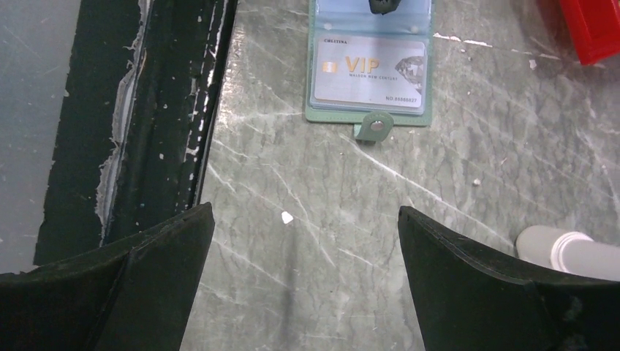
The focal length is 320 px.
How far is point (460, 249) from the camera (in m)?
0.091
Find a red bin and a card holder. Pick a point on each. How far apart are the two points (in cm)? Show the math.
Red bin: pixel (591, 22), depth ≈ 23.1 cm
Card holder: pixel (333, 117), depth ≈ 25.8 cm
Difference in the image plane ≈ 19.9 cm
Depth difference = 25.8 - 23.1 = 2.7 cm
Distance = √(difference in the image plane² + depth difference²) = √(19.9² + 2.7²) = 20.1 cm
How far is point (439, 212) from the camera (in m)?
0.263
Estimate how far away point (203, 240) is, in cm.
13.8
